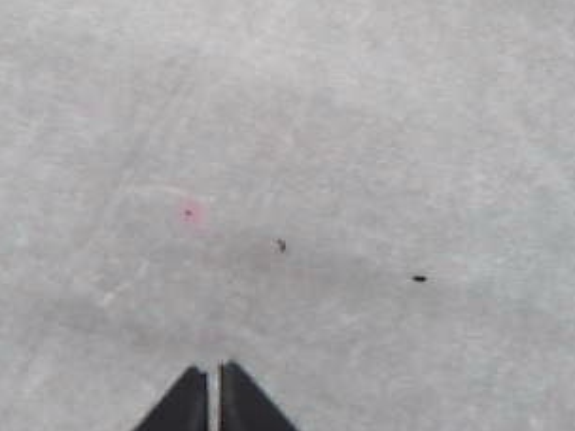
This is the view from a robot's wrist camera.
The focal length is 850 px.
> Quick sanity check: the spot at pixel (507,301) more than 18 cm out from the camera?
yes
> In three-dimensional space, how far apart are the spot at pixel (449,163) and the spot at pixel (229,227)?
9.2 cm
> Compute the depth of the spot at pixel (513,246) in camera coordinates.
33.9 cm
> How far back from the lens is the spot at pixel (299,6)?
35.5 cm
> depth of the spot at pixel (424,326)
32.3 cm
